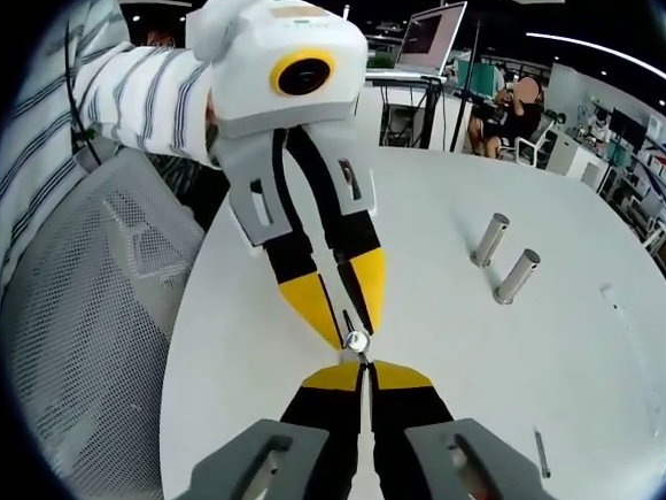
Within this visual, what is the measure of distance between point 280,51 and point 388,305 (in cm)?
20.5

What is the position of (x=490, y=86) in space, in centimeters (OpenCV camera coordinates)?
(105.9, -115.4, 113.1)

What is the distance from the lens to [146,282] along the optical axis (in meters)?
0.208

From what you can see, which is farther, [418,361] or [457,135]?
[457,135]

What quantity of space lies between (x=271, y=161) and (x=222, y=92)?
0.047 m

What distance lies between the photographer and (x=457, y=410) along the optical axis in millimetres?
137

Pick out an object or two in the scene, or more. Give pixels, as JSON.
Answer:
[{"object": "mesh chair", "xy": [109, 318]}]

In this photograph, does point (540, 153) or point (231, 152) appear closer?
point (231, 152)

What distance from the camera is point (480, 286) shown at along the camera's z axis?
224mm

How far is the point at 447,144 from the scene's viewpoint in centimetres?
172.8

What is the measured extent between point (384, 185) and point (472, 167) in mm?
255

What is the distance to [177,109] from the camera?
140 millimetres

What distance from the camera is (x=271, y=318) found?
205 millimetres

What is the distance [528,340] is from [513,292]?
2.12 inches

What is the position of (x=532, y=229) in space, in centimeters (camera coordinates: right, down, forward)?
(32.4, -3.6, 29.9)

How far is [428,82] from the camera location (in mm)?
446

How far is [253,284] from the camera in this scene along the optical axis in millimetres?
233

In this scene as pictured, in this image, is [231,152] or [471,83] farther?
[471,83]
